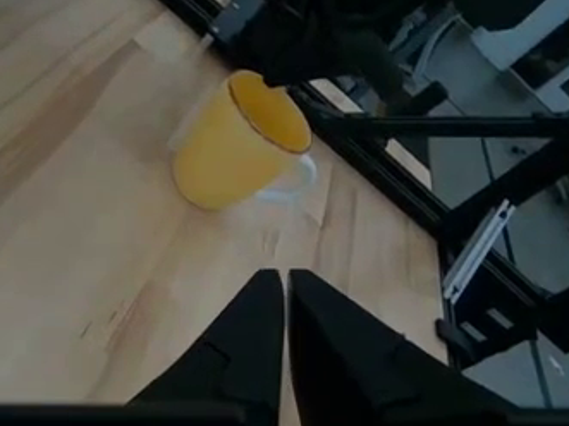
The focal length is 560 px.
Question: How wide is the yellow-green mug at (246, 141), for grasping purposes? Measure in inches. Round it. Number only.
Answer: 4

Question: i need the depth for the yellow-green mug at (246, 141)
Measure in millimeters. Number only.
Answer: 424

